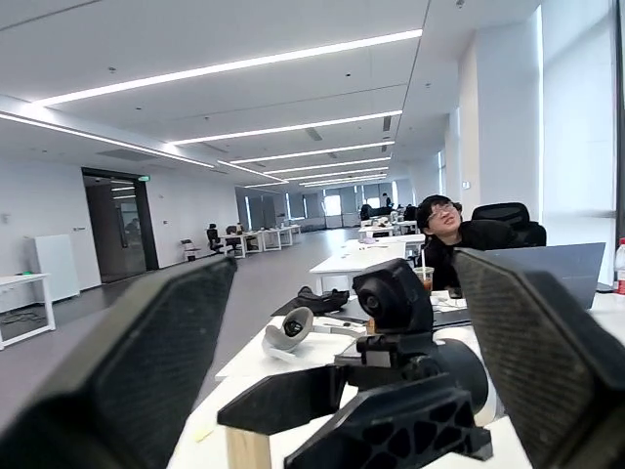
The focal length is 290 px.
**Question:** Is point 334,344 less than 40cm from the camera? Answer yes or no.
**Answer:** no

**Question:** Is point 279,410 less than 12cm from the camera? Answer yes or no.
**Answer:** no

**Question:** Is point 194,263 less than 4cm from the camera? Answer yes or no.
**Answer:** no

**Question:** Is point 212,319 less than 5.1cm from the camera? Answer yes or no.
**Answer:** no

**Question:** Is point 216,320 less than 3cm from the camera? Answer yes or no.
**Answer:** no

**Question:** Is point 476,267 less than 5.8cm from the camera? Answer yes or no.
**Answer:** no

